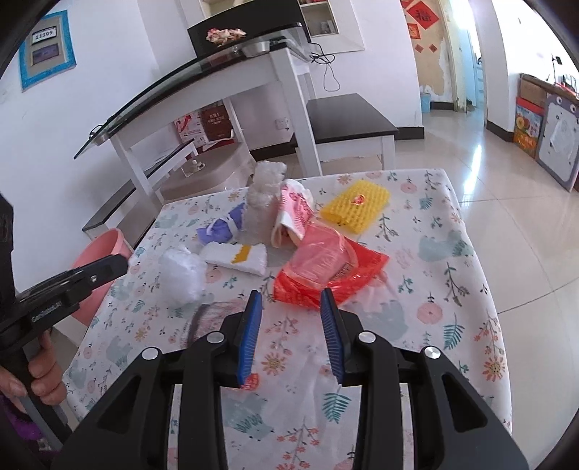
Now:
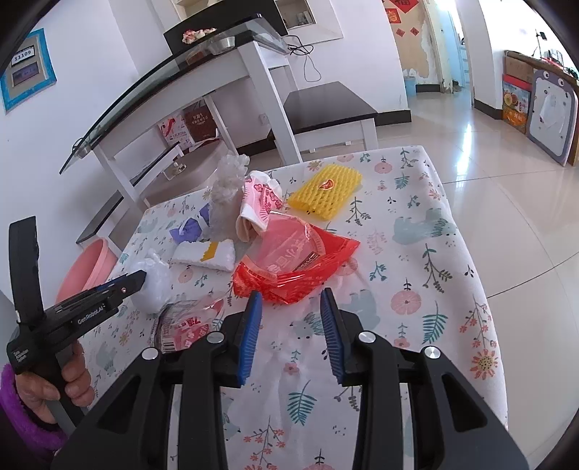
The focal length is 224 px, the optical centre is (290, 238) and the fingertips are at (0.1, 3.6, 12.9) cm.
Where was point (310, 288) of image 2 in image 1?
[345, 296]
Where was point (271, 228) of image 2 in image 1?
[307, 237]
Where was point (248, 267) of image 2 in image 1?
[286, 273]
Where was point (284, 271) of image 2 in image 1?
[321, 279]
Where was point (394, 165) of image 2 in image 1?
[418, 186]
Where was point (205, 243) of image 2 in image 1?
[236, 246]
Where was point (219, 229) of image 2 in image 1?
[252, 232]
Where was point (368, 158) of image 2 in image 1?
[394, 177]
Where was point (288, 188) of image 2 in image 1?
[317, 198]
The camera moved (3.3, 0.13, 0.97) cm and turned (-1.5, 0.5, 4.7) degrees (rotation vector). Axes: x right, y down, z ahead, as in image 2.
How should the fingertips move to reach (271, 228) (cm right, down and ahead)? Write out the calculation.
Match in image 1: (307, 237)
Lens distortion: small
With the camera's turn undone = (307, 237) rotated by (1.5, -0.5, -4.7) degrees = (305, 230)
Parallax in x = 305 − 271 = 34 px
Pixels from centre = 305 − 290 = 15 px
Depth = (focal length × move right − pixels from centre × move ahead) ÷ parallax = (224 × 3.3 − 15 × 0.97) ÷ 34 = (739.2 − 14.55) ÷ 34 = 724.65 ÷ 34 = 21.3 cm
Right of the camera = (x − centre x) × depth ÷ focal length = (271 − 290) × 21.3 ÷ 224 = -1.8 cm
Down from the camera = (y − centre y) × depth ÷ focal length = (228 − 238) × 21.3 ÷ 224 = -1.0 cm
Offset = (right, down, depth) − fingertips = (-1.8, -1.0, 21.3) − (0.1, 3.6, 12.9) = (-1.9, -4.6, 8.4) cm
If I closed now, would that point be between the fingertips? no
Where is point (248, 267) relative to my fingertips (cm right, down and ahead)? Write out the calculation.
Match in image 1: (286, 273)
Lens distortion: small
With the camera's turn undone = (286, 273) rotated by (1.5, -0.5, -4.7) degrees = (287, 267)
Parallax in x = 287 − 248 = 39 px
Pixels from centre = 287 − 290 = -3 px
Depth = (focal length × move right − pixels from centre × move ahead) ÷ parallax = (224 × 3.3 − (-3) × 0.97) ÷ 39 = (739.2 − (-2.91)) ÷ 39 = 742.11 ÷ 39 = 19.0 cm
Right of the camera = (x − centre x) × depth ÷ focal length = (248 − 290) × 19.0 ÷ 224 = -3.6 cm
Down from the camera = (y − centre y) × depth ÷ focal length = (267 − 238) × 19.0 ÷ 224 = 2.5 cm
Offset = (right, down, depth) − fingertips = (-3.6, 2.5, 19.0) − (0.1, 3.6, 12.9) = (-3.7, -1.1, 6.1) cm
If I closed now, would that point be between the fingertips? no
